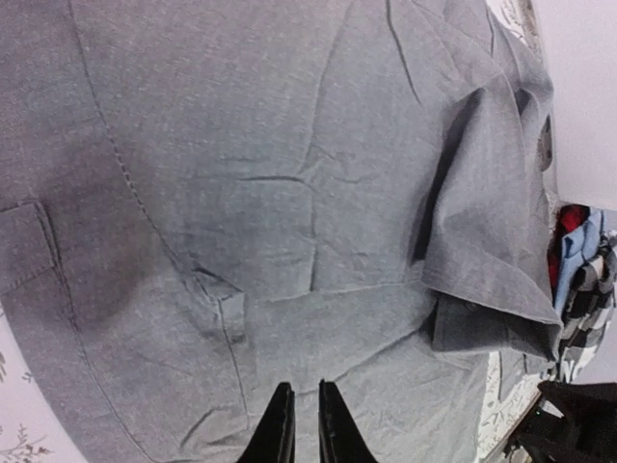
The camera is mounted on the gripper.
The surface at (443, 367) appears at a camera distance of 23.5 cm.
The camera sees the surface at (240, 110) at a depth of 12.3 cm.
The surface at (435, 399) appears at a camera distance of 23.8 cm.
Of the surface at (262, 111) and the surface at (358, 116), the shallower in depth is the surface at (262, 111).
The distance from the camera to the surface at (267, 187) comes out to 13.8 cm.
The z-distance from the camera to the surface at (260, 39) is 11.9 cm.
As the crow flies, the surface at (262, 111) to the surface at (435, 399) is 25.6 cm.
